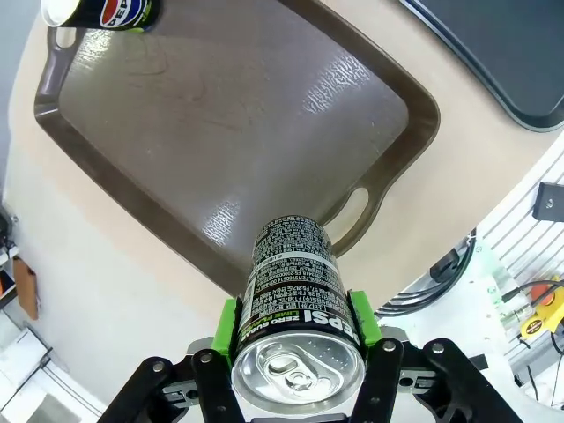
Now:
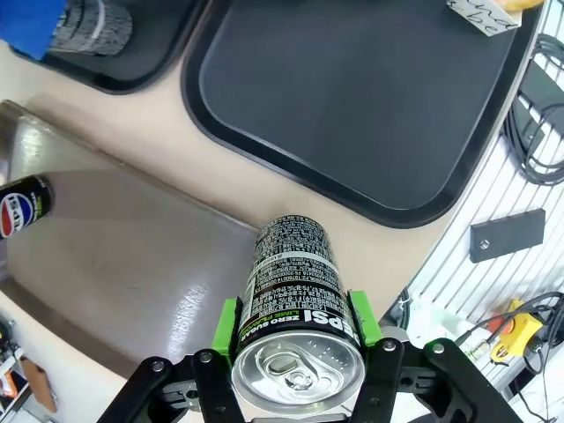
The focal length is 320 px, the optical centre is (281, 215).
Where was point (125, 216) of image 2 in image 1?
[251, 41]
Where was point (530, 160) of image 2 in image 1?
out of view
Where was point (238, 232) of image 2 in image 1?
[376, 84]
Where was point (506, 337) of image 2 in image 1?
[543, 309]
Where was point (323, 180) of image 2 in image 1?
[470, 58]
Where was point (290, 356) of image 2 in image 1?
moved
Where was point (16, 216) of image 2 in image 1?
[123, 4]
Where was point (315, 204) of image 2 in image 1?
[455, 80]
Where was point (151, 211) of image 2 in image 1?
[285, 41]
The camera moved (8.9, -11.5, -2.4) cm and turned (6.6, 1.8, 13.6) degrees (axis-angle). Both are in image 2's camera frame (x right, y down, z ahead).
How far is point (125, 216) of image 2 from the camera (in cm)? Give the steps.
In image 1: (251, 41)
Lens distortion: too large to triangulate
Depth by eye ≈ 29.6 cm
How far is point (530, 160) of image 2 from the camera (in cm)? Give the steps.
In image 1: out of view, so can't triangulate
Depth by eye ≈ 37.1 cm
